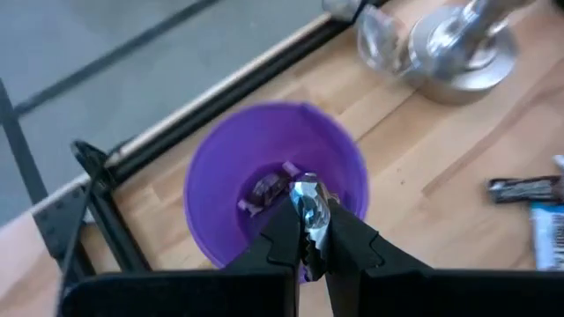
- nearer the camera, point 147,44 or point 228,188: Point 228,188.
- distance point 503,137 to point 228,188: 333 millimeters.
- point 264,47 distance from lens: 1416 millimeters.
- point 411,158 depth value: 342 millimeters.
